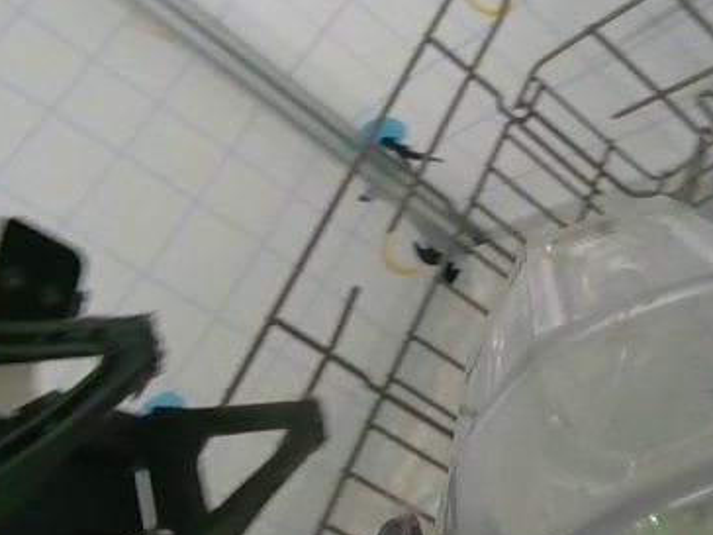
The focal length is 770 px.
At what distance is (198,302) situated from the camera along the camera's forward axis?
0.812 metres

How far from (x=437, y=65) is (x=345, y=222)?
243 mm

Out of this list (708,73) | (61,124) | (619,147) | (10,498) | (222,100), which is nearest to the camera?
(10,498)

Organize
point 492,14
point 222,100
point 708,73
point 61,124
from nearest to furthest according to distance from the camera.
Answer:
1. point 708,73
2. point 492,14
3. point 61,124
4. point 222,100

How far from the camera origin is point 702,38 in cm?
52.6

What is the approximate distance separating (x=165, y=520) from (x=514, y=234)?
23.33 inches

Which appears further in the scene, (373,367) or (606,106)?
(373,367)

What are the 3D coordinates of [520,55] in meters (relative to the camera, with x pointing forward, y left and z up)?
(0.640, -0.139, 0.179)

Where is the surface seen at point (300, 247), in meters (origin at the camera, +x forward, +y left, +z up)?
(0.864, 0.060, 0.022)

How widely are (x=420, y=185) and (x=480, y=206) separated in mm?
89

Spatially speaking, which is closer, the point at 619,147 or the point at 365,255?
the point at 619,147

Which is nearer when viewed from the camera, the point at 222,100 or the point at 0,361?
the point at 0,361

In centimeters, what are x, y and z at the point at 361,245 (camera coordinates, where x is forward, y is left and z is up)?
(89.5, -0.8, 2.5)

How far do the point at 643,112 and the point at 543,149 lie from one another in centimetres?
12.7

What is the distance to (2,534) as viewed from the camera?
0.227 metres

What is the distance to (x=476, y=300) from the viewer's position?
79.4cm

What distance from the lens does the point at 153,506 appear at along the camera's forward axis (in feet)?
0.973

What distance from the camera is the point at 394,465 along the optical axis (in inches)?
28.86

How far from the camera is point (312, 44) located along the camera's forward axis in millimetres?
780

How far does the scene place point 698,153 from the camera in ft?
1.935

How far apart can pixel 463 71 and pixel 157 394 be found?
43.4cm

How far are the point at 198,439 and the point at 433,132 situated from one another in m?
0.565

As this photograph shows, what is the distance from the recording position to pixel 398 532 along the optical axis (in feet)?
0.280
